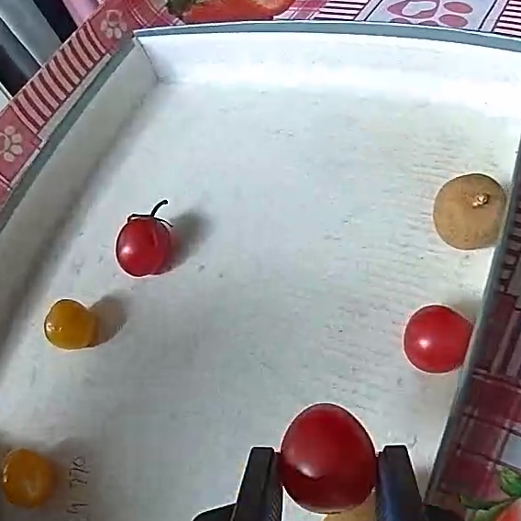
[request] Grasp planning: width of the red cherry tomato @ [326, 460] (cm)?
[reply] 1.9 cm
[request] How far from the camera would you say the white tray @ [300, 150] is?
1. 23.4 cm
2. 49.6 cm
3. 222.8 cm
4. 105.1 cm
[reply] 1.
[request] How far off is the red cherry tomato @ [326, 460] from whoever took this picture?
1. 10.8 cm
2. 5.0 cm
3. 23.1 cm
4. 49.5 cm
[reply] 1.
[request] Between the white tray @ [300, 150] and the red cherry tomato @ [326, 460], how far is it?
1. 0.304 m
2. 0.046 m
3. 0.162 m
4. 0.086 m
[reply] 3.
